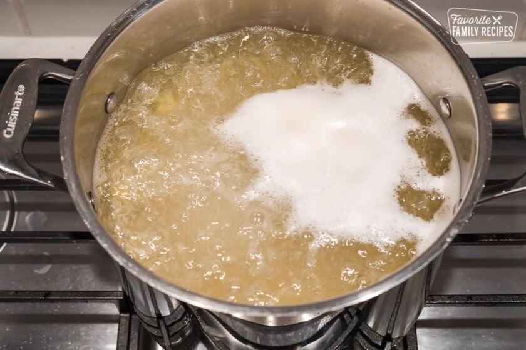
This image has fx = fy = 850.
How far away does the white foam at [343, 156] sit from the point where this was shot (cm)? Number only. 54.2
Compute the depth of the cooked pasta in water at [273, 169] in camera coordinates. (Unit: cm) Number only. 53.7
does point [123, 159] sit further than 30 cm away from the lens Yes
Point [39, 263]: more than 30 cm from the lens or not? Yes
how far away is point [39, 263] from the cooked pasta in water at [273, 169]
(Unit: cm) Number only. 17.2
